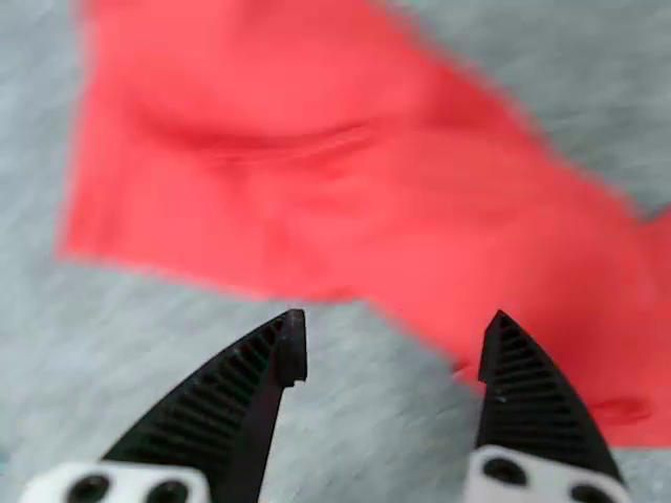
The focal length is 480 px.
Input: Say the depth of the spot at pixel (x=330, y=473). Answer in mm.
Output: About 249mm
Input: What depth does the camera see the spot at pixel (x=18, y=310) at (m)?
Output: About 0.226m
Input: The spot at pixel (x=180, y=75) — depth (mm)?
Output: About 200mm
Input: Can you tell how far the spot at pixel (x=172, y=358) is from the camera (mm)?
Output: About 233mm
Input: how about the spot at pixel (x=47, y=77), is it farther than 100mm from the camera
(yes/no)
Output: Yes
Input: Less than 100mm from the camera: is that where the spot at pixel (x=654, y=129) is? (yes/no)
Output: No
